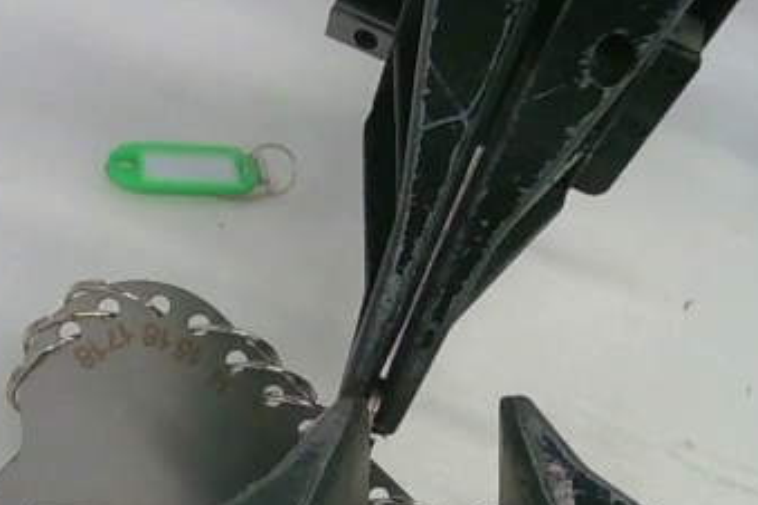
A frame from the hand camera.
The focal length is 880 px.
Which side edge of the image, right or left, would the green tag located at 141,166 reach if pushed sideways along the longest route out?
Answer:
right
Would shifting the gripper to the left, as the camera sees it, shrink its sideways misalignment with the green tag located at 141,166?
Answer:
yes
